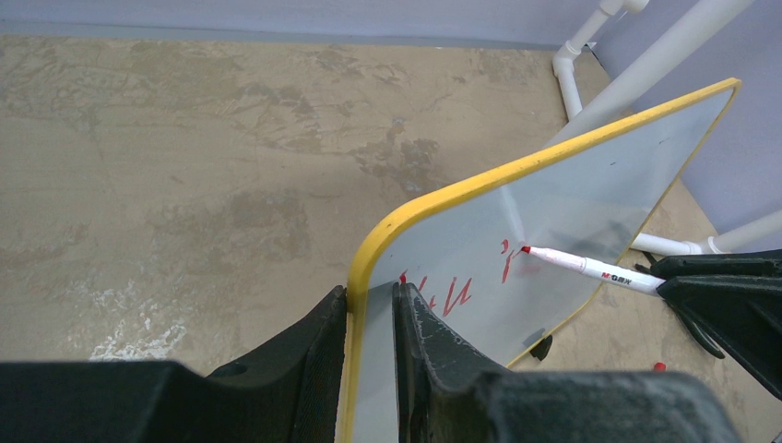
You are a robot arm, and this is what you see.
Question: Is the marker on the gripper's right or left side?
Answer: Right.

Question: Report fingertip-to-whiteboard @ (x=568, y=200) range. No need to be exact.
Answer: 13 cm.

